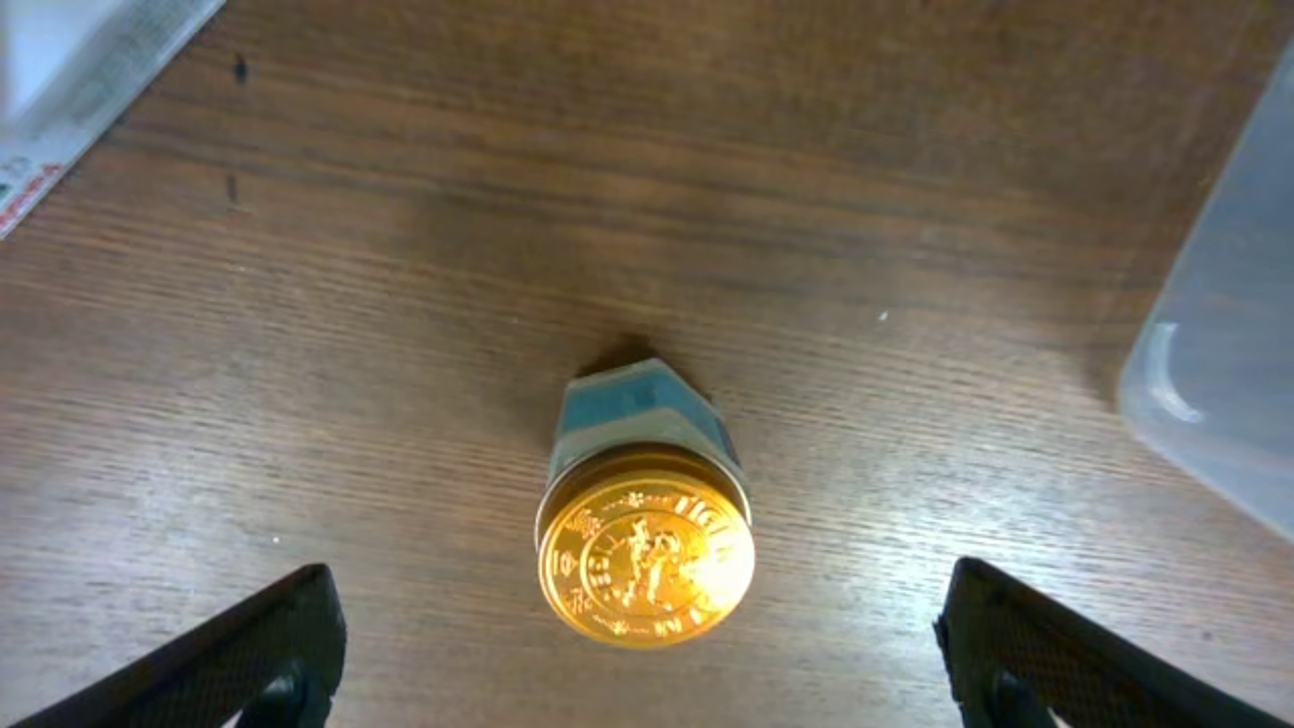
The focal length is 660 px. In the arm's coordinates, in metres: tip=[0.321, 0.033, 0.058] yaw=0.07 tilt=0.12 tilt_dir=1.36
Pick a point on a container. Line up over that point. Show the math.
Container: at (1206, 387)
Where the gripper would land: (640, 529)
Error right in the picture ~ 0.147 m
Error up in the picture ~ 0.005 m
Picture right, in the arm's axes = (cos(yaw), sin(yaw)) = (cos(0.07), sin(0.07)) = (0.998, 0.070)
Picture up, in the arm's axes = (-sin(yaw), cos(yaw)) = (-0.070, 0.998)
Move = error right * picture right + error up * picture up = 0.147 * (0.998, 0.070) + 0.005 * (-0.070, 0.998) = (0.146, 0.015) m
Target = tip + move = (0.321, 0.033) + (0.146, 0.015) = (0.467, 0.048) m
Length of the move = sqrt(0.146**2 + 0.015**2) = 0.147 m
Lined up already (within 0.02 m)? 0.147 >= 0.02, so no
